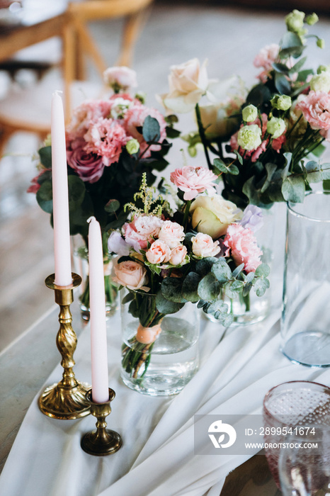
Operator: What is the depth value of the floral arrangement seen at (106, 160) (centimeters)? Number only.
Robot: 116.4
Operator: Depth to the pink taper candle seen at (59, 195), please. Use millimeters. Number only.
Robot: 990
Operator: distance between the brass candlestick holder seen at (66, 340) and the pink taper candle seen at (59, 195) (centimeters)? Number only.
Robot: 19.5
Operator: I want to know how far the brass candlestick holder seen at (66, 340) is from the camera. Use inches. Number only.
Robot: 42.2
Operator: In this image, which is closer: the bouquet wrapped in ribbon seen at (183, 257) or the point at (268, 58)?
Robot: bouquet wrapped in ribbon seen at (183, 257)
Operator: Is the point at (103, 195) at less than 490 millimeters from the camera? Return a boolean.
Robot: False
